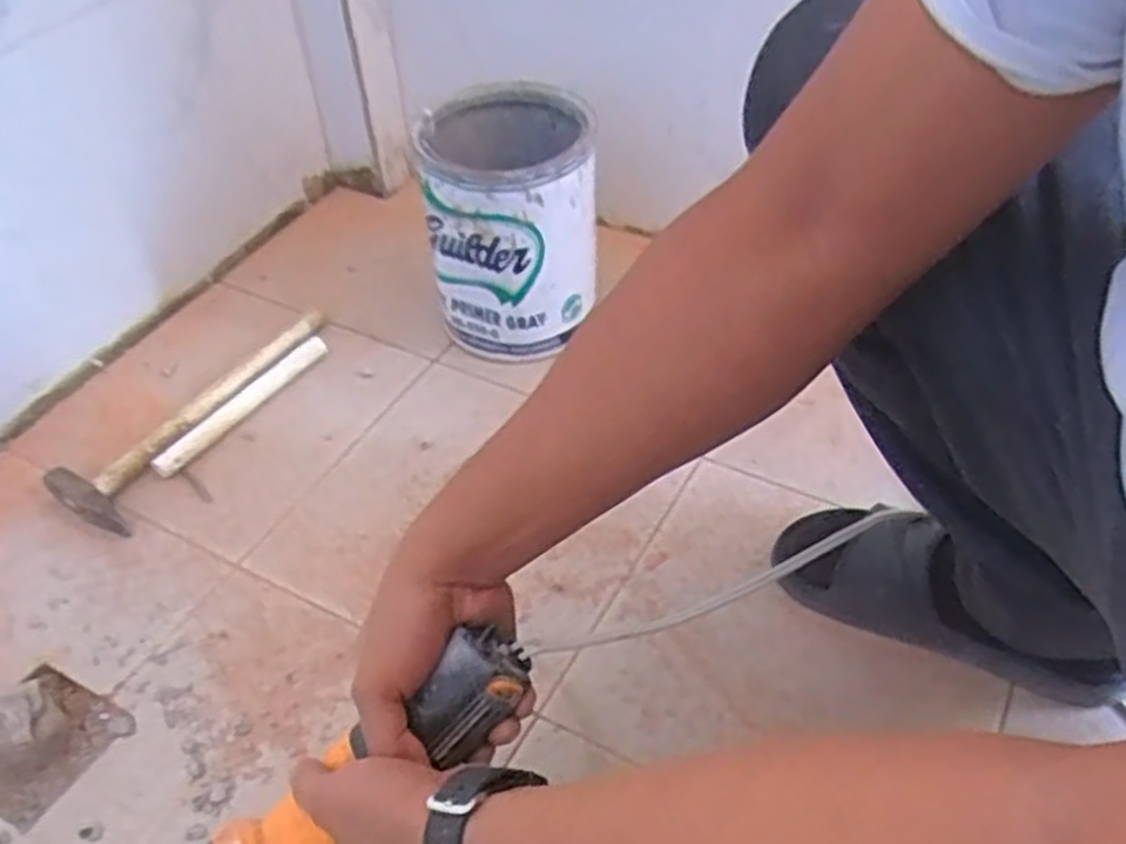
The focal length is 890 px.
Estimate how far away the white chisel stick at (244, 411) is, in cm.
87.5
